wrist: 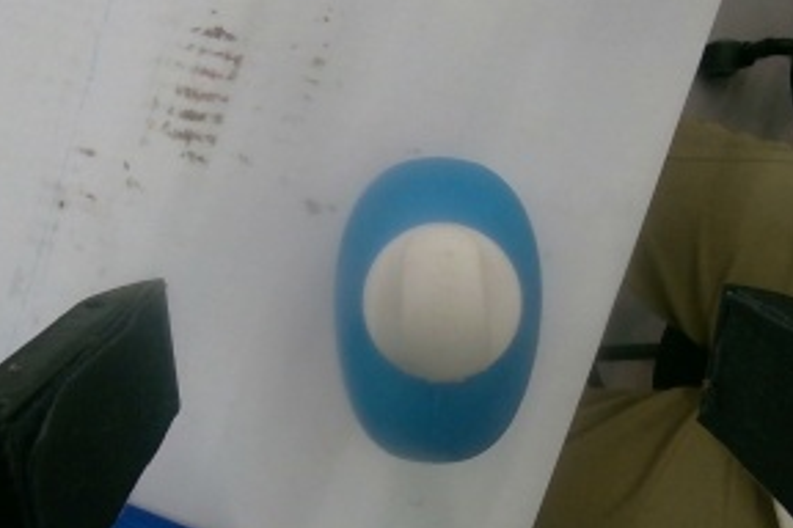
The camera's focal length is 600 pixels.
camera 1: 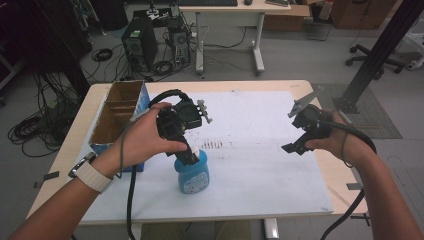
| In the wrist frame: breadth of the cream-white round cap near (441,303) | 0.03 metres |
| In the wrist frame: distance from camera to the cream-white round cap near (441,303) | 0.12 metres |
